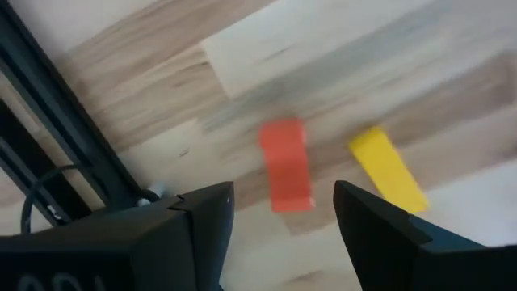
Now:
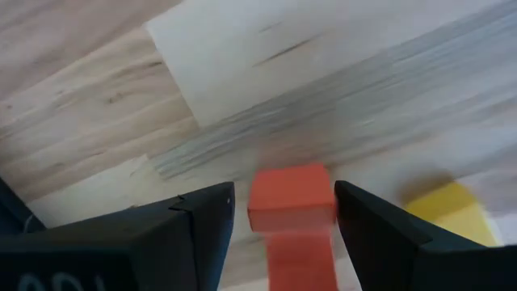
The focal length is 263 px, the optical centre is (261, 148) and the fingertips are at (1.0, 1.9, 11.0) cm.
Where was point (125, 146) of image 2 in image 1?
[184, 113]
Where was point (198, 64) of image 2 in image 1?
[229, 62]
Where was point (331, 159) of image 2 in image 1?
[304, 115]
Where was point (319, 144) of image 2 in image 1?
[296, 106]
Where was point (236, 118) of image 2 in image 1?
[249, 93]
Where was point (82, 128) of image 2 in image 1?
[159, 102]
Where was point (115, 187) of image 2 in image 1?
[177, 139]
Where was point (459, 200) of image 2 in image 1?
[377, 138]
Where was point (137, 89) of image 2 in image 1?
[193, 78]
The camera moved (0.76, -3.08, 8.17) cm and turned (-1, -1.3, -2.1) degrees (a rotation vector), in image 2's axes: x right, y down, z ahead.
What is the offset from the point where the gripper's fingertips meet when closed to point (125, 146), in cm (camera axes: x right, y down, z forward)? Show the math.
Same point in image 1: (184, 113)
Lens distortion: small
Without the rotation = (184, 113) rotated by (1, 1.3, 2.1) degrees = (192, 106)
Parallax in x = 192 - 125 = 67 px
Pixels from centre = 192 - 261 = -69 px
Depth = (focal length * move right - pixels from centre * move ahead) / parallax = (263 * 0.76 - (-69) * 8.17) / 67 = (199.88 - (-563.73)) / 67 = 763.61 / 67 = 11.4 cm
Right of the camera = (x - centre x) * depth / focal length = (125 - 261) * 11.4 / 263 = -5.9 cm
Down from the camera = (y - centre y) * depth / focal length = (146 - 148) * 11.4 / 263 = -0.1 cm
From the fingertips = (right, down, depth) - fingertips = (-5.9, -0.1, 11.4) - (1.0, 1.9, 11.0) = (-6.9, -2.0, 0.4) cm
Between the fingers? no
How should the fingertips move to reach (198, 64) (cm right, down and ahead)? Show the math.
Same point in image 1: (229, 62)
Lens distortion: small
Without the rotation = (229, 62) rotated by (1, 1.3, 2.1) degrees = (238, 56)
Parallax in x = 238 - 198 = 40 px
Pixels from centre = 238 - 261 = -23 px
Depth = (focal length * move right - pixels from centre * move ahead) / parallax = (263 * 0.76 - (-23) * 8.17) / 40 = (199.88 - (-187.91)) / 40 = 387.79 / 40 = 9.7 cm
Right of the camera = (x - centre x) * depth / focal length = (198 - 261) * 9.7 / 263 = -2.3 cm
Down from the camera = (y - centre y) * depth / focal length = (64 - 148) * 9.7 / 263 = -3.1 cm
From the fingertips = (right, down, depth) - fingertips = (-2.3, -3.1, 9.7) - (1.0, 1.9, 11.0) = (-3.3, -5.0, -1.3) cm
Between the fingers? no
